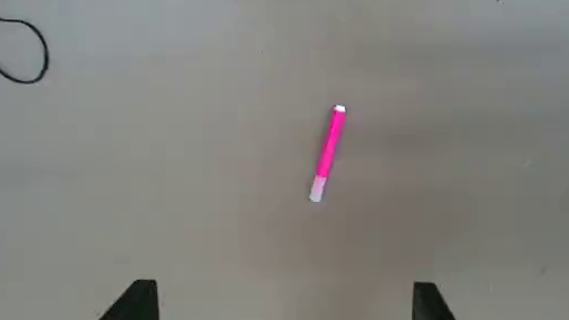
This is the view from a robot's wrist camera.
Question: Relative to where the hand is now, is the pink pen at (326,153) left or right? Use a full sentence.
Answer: To bring the tool in line with the pink pen at (326,153), nudge it right.

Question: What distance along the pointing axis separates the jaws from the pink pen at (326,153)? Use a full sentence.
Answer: Depth-wise, along the approach, the pink pen at (326,153) lies in front of the fingers by 41.1 cm.

